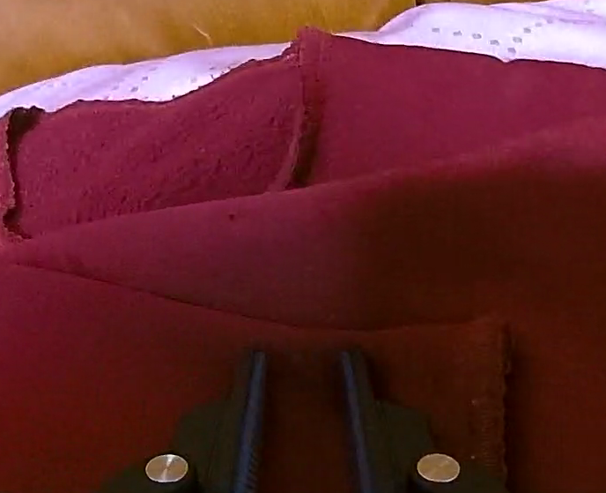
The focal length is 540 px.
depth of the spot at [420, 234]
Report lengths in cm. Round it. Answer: About 13 cm.
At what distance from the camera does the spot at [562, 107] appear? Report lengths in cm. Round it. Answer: About 15 cm.
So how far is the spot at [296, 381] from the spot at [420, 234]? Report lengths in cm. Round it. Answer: About 4 cm.
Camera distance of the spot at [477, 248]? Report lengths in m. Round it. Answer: I'd estimate 0.12 m.
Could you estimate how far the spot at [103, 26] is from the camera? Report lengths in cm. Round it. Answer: 28 cm from the camera.
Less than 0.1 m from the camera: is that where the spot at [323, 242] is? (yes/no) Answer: No.
